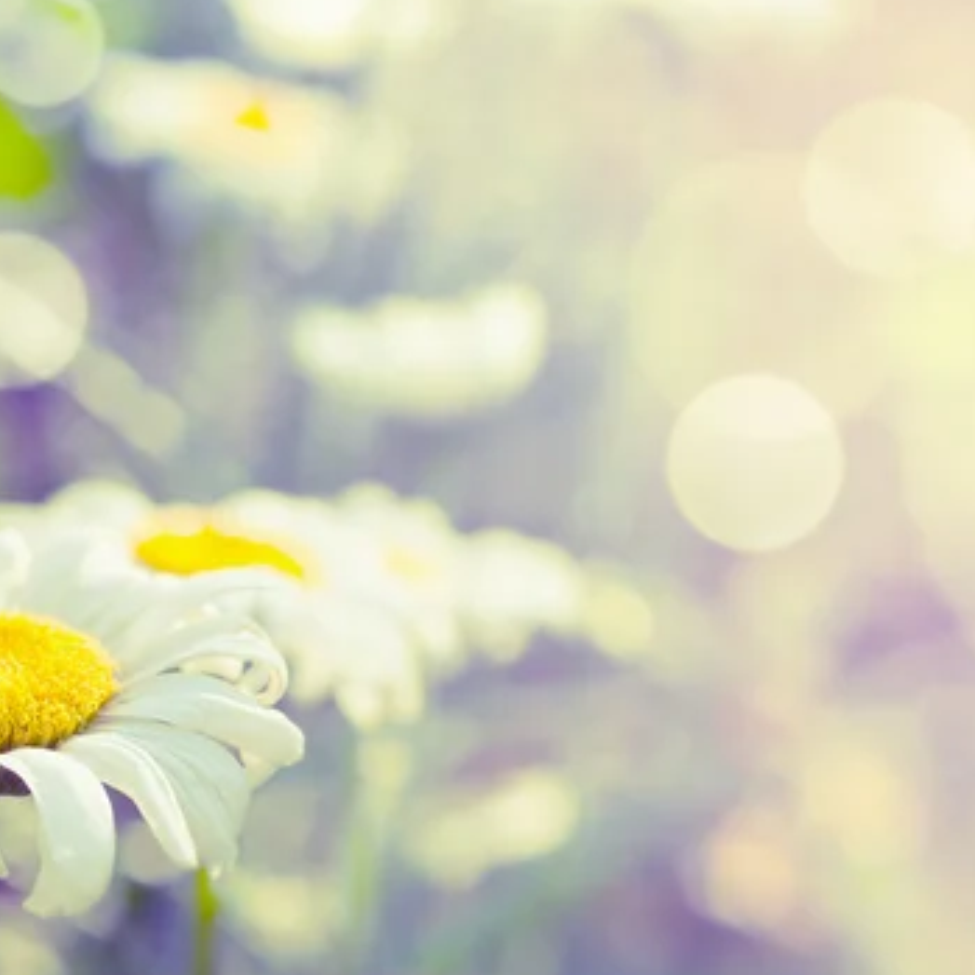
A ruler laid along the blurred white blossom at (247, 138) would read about 0.073 m.
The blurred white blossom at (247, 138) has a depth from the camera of 0.689 m.
